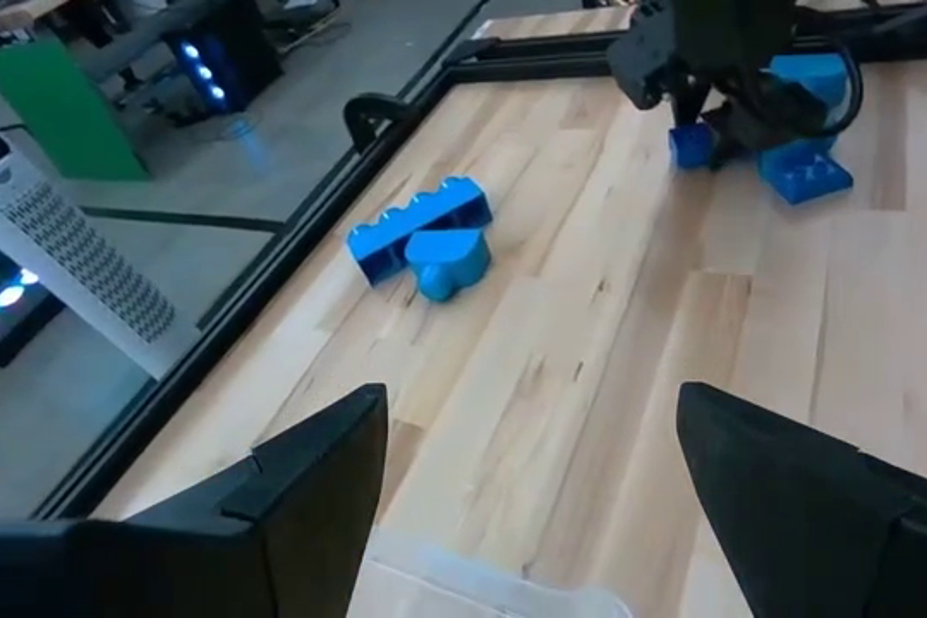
Using the studded blue brick @ (690, 138) as the anchor, say whether the block @ (447, 208) is right or left of it in the image.

left

If the gripper has to avoid the studded blue brick @ (690, 138), which way should it move vertically in the image, up or down?

down

